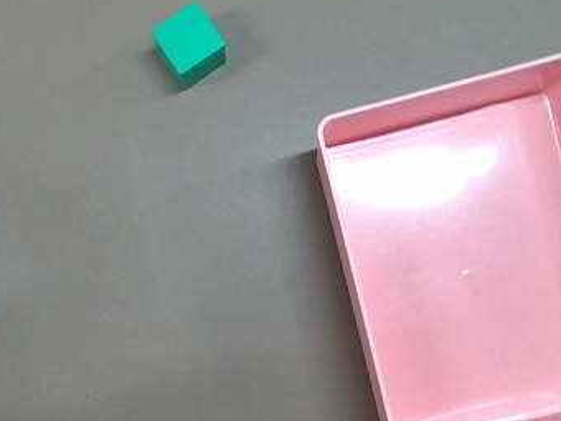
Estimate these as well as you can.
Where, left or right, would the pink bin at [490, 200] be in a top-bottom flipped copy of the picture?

right

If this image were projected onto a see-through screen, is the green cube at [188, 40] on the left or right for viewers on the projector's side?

left

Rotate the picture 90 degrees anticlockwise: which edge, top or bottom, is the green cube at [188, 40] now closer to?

bottom

